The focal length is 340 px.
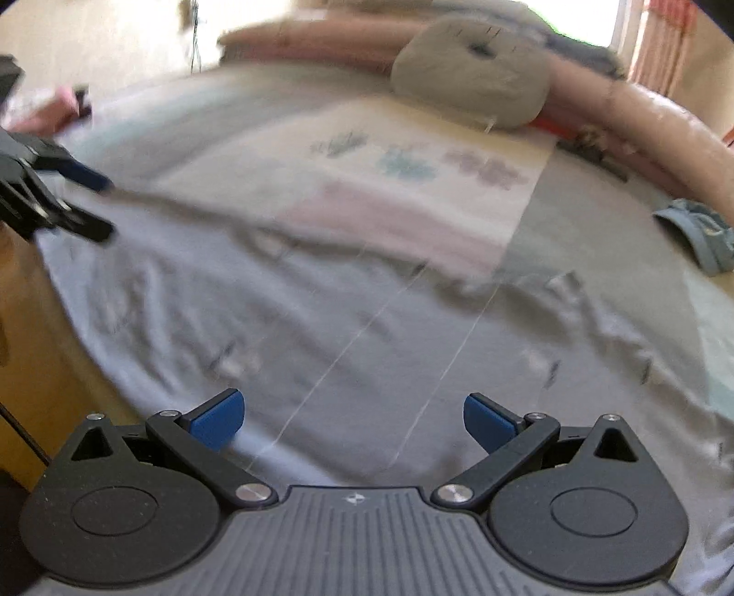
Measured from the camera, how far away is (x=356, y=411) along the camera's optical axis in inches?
6.25

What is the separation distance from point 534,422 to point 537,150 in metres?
0.56

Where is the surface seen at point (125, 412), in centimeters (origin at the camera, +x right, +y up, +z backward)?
(-12.4, -5.2, -14.6)

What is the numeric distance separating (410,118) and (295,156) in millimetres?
253

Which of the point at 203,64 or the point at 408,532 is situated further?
the point at 203,64

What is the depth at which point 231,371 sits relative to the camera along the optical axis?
0.549ft

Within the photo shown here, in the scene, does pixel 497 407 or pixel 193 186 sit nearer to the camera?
pixel 497 407

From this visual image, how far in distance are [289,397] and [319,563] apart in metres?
0.12

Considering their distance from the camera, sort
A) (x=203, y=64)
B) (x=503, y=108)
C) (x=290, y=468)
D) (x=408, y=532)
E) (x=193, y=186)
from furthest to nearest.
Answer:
(x=203, y=64) > (x=503, y=108) > (x=193, y=186) > (x=290, y=468) > (x=408, y=532)

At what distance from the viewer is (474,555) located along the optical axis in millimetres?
40

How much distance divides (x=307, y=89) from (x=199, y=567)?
74.0cm

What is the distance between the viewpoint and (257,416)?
153 millimetres

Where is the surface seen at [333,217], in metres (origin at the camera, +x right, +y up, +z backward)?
(-0.019, 0.080, -0.270)

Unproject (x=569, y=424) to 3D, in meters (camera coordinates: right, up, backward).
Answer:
(0.119, -0.061, -0.157)

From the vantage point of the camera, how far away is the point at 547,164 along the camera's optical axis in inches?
16.93

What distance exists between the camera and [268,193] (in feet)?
0.95

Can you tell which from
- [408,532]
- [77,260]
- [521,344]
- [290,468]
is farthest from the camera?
[77,260]

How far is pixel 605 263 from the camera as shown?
0.885 feet

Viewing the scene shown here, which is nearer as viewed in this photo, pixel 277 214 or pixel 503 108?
pixel 277 214

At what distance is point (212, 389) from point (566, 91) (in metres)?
0.82

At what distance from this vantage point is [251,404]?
0.515 feet

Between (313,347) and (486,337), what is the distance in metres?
0.10

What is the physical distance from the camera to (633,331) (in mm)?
212
